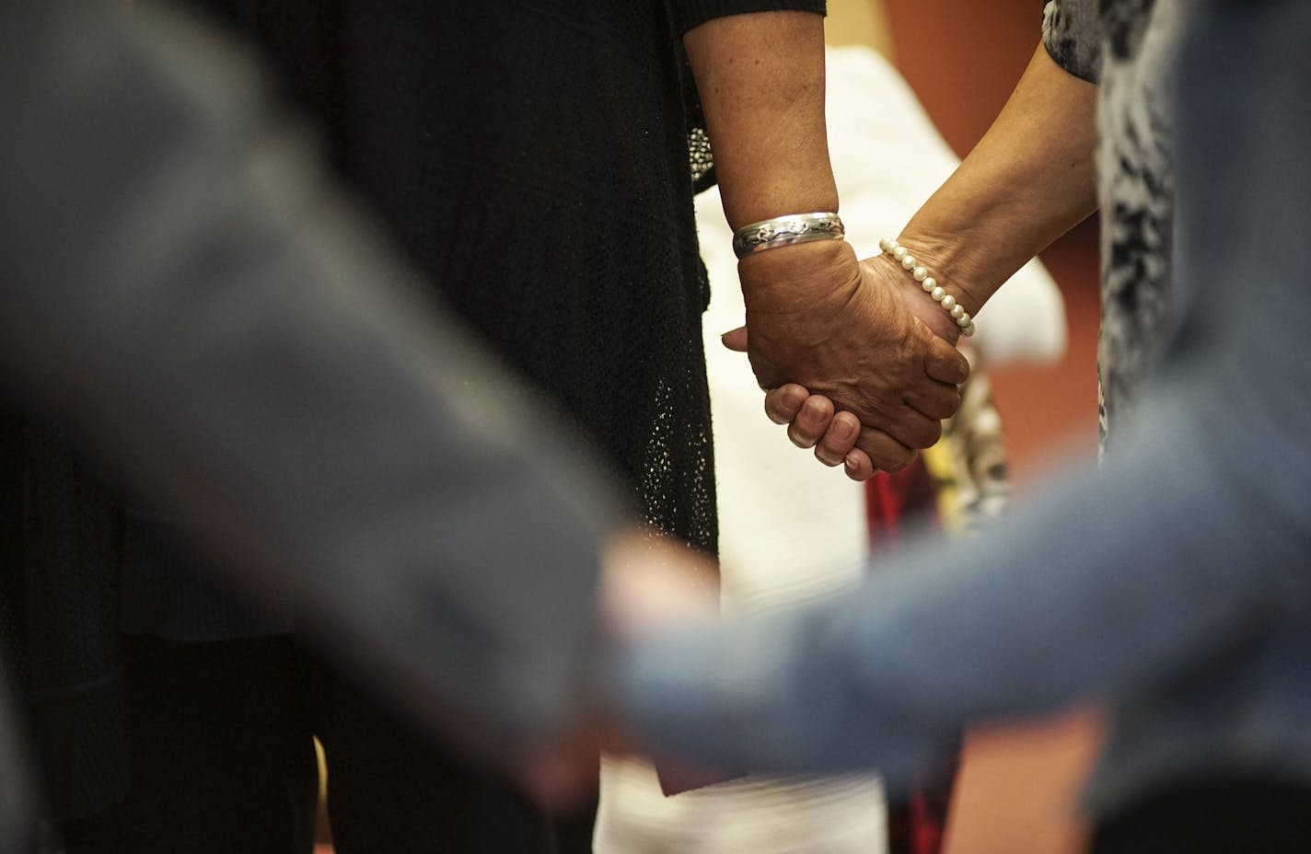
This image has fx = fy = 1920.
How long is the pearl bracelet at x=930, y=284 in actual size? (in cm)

7.6 cm.

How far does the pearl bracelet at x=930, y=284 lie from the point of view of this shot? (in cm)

112.9 cm.

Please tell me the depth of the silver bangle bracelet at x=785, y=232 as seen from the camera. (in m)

1.016 m.

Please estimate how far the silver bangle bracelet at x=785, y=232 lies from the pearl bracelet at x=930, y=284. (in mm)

147 mm.

